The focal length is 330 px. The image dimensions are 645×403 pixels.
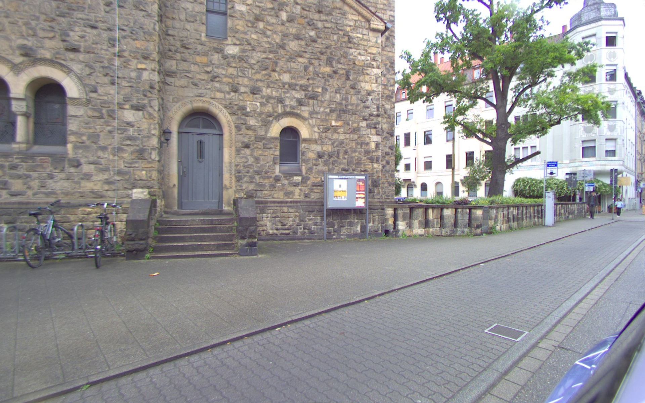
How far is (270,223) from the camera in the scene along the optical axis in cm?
983

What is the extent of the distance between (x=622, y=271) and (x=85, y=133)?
11890 millimetres

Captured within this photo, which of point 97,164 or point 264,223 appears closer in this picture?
point 97,164

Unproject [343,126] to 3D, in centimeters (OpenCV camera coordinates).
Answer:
(81, -219, 1062)

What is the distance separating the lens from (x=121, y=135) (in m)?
7.83

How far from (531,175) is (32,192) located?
4353 centimetres

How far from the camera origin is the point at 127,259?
677cm

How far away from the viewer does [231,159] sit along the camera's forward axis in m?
9.61

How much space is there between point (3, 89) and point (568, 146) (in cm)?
4402

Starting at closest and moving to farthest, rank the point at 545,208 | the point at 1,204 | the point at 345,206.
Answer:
the point at 1,204
the point at 345,206
the point at 545,208

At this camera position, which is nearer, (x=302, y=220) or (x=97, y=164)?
(x=97, y=164)

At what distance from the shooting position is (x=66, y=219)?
291 inches

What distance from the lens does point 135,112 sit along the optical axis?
793 centimetres

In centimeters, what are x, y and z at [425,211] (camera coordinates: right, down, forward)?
(371, 47, 1153)

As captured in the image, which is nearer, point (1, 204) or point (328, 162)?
point (1, 204)

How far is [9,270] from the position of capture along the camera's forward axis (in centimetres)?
579

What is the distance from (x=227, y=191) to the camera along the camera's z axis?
956 cm

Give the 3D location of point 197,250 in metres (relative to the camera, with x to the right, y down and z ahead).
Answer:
(-2.66, 1.13, 7.37)

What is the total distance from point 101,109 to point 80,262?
3430 millimetres

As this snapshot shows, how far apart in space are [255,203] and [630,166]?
51302mm

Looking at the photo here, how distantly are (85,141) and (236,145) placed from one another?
357 centimetres

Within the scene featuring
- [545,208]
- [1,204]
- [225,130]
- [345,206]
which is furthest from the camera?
[545,208]

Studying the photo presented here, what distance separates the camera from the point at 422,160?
159ft
